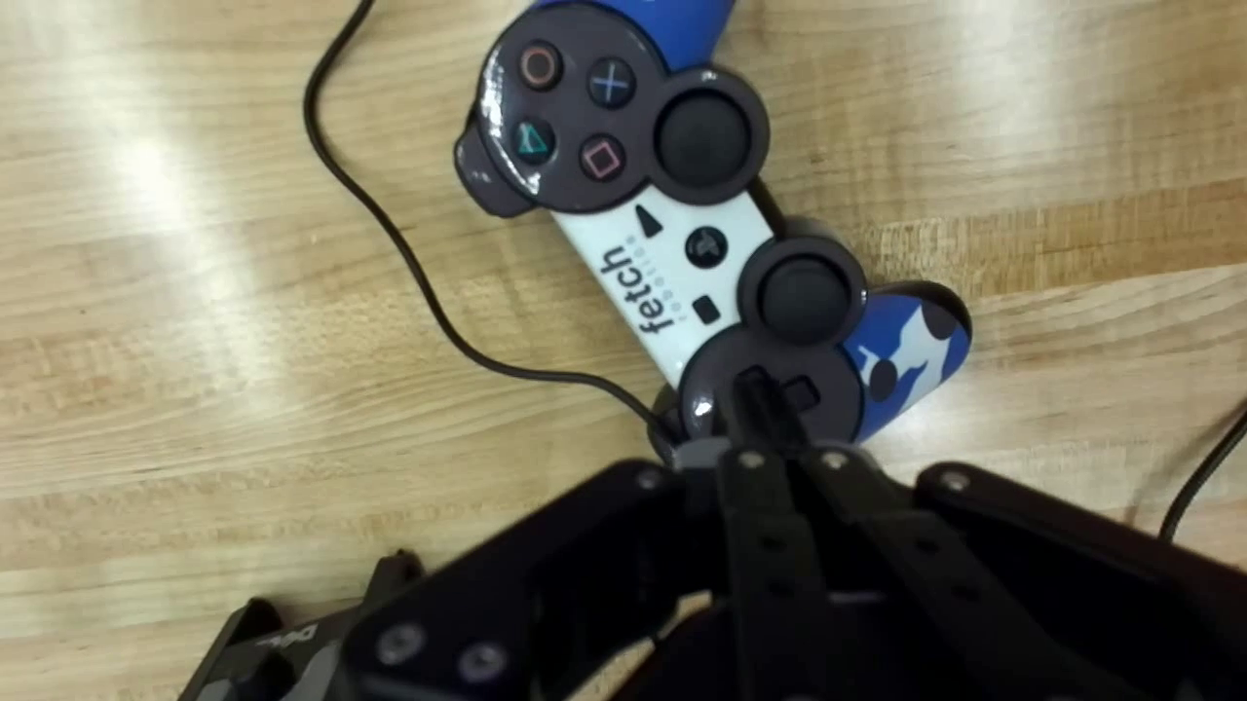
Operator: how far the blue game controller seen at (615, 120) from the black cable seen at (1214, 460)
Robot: It's about 21.8 cm.
